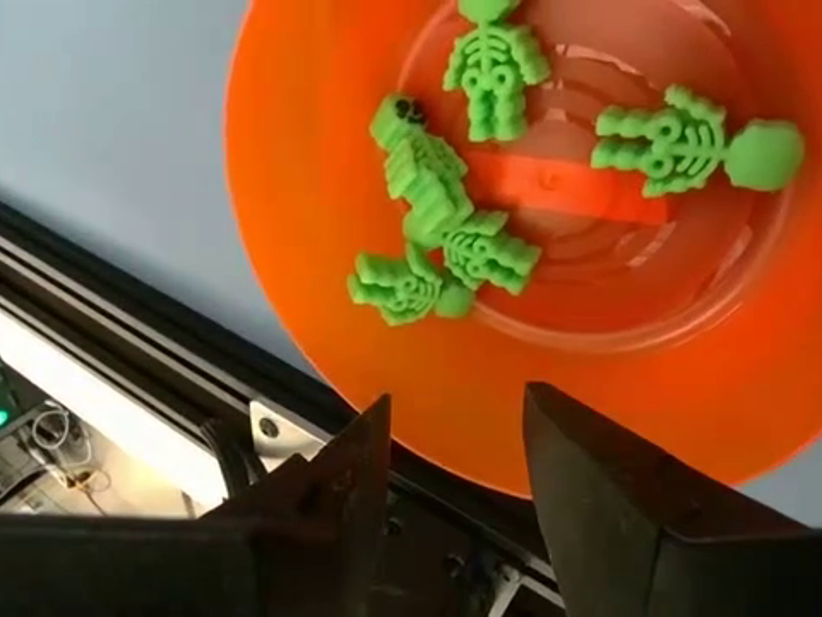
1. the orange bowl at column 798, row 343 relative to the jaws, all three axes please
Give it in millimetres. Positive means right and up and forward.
+60, +18, -9
